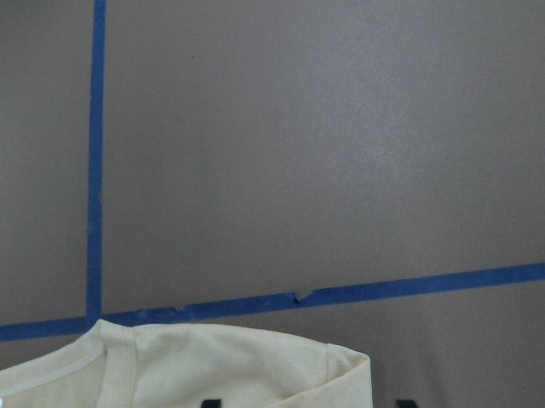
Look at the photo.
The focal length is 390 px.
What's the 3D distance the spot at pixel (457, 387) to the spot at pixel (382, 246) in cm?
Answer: 9cm
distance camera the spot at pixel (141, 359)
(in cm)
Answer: 23cm
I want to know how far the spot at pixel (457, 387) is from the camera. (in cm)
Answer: 22cm
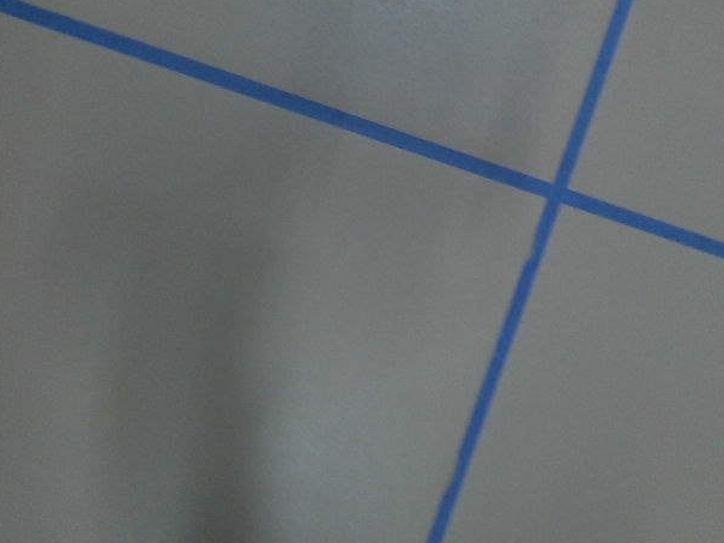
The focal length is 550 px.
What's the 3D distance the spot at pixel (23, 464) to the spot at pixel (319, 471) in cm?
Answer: 18cm
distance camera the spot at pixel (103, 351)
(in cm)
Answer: 33cm
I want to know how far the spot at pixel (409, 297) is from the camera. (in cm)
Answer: 35cm
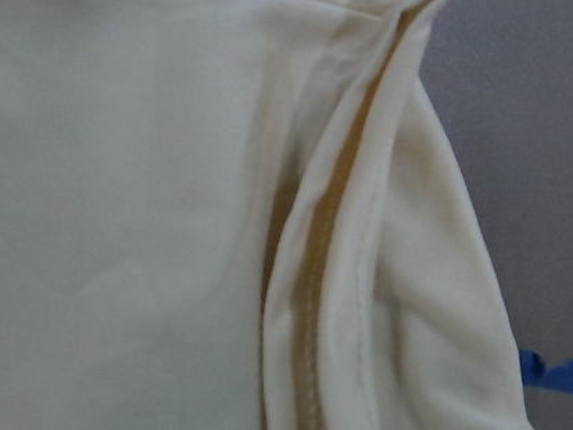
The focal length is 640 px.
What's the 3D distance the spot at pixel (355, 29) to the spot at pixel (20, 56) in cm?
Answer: 9cm
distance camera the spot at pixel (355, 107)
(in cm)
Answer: 17cm
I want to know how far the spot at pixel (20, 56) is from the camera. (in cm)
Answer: 17cm
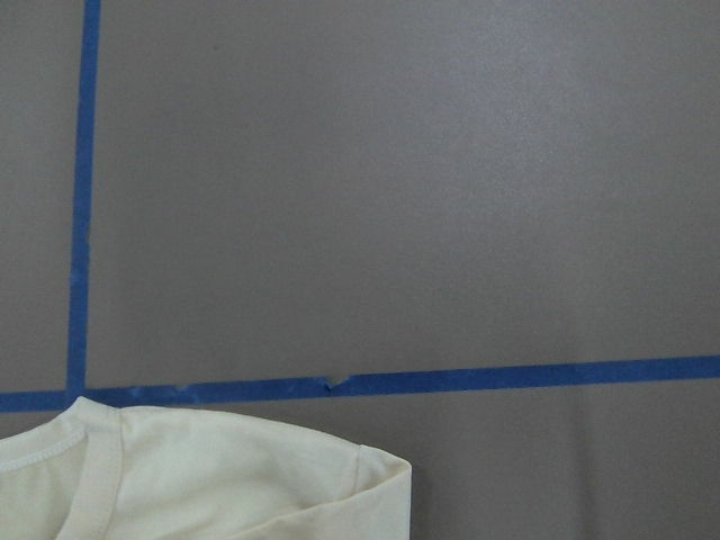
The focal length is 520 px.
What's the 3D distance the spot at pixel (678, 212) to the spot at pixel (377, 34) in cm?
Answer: 18cm
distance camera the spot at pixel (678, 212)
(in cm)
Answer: 25cm
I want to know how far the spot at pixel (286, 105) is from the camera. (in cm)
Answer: 28cm
